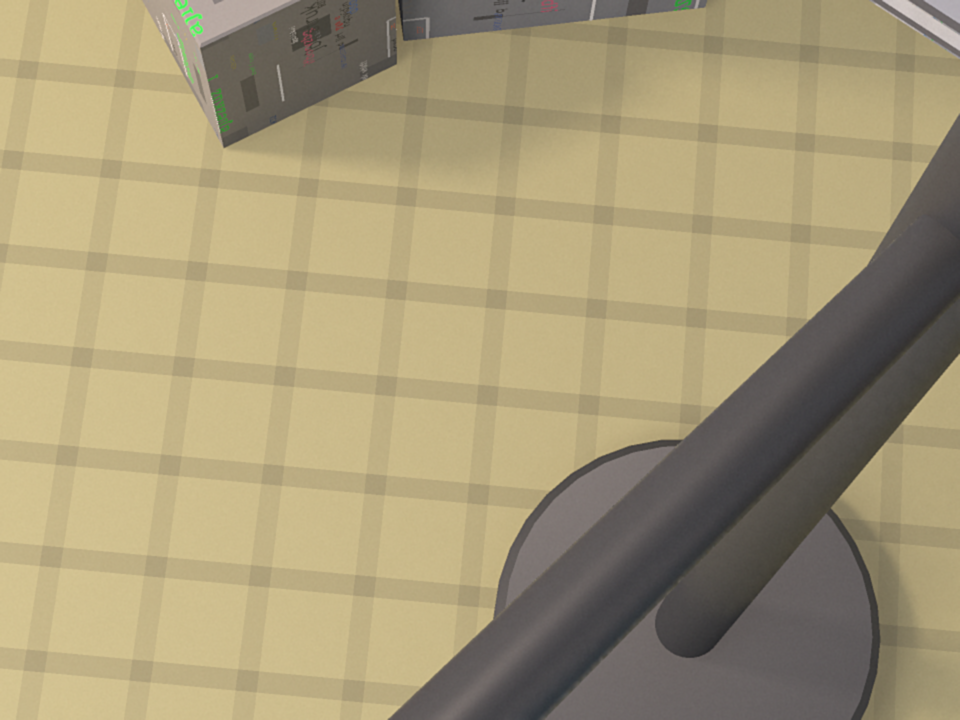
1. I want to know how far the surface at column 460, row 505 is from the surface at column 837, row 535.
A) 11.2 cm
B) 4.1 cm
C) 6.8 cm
A
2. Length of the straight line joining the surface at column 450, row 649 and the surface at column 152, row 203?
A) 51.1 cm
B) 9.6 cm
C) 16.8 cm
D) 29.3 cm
C
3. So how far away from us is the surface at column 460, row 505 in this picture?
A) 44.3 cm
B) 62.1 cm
B
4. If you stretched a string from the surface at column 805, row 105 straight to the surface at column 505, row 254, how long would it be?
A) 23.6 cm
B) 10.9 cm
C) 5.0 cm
B
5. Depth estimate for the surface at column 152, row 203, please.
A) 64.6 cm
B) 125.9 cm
A
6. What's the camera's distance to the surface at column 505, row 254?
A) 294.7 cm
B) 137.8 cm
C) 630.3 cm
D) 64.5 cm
D
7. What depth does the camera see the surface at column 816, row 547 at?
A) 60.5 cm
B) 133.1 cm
A
